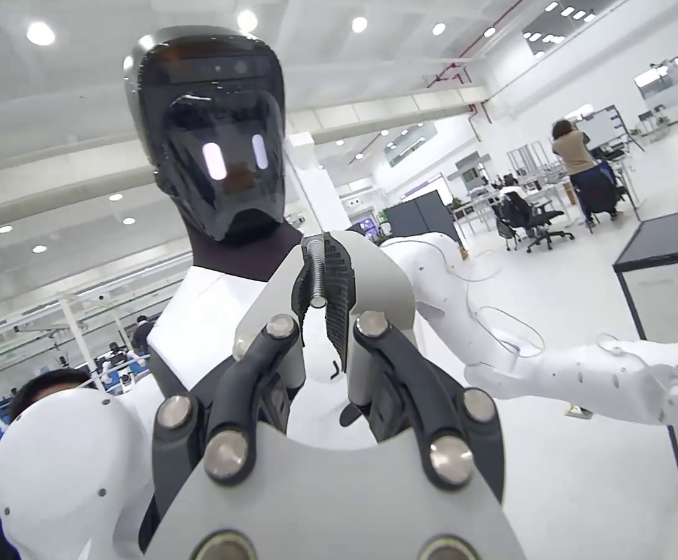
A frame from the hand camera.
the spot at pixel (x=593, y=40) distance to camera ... 458 cm.
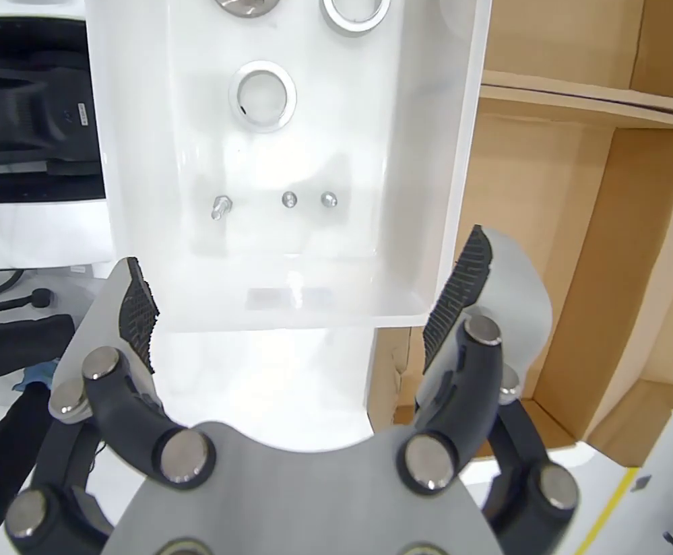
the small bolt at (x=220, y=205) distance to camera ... 25 cm.
